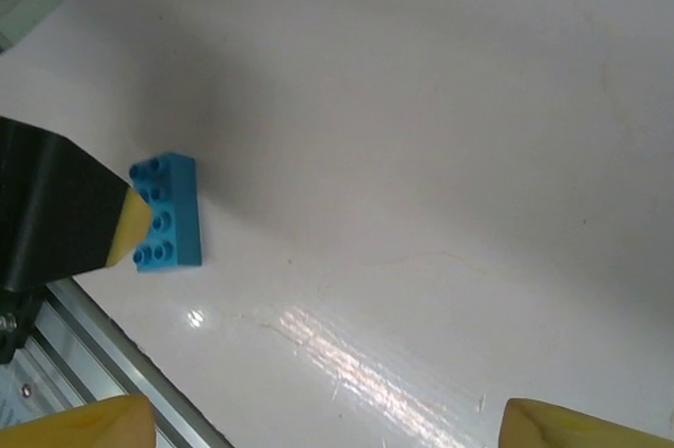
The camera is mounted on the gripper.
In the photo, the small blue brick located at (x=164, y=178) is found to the left of the gripper.
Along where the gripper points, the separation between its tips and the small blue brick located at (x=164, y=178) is 19.3 centimetres.
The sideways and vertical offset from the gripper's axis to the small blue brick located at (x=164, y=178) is 8.9 centimetres to the left and 2.1 centimetres down.
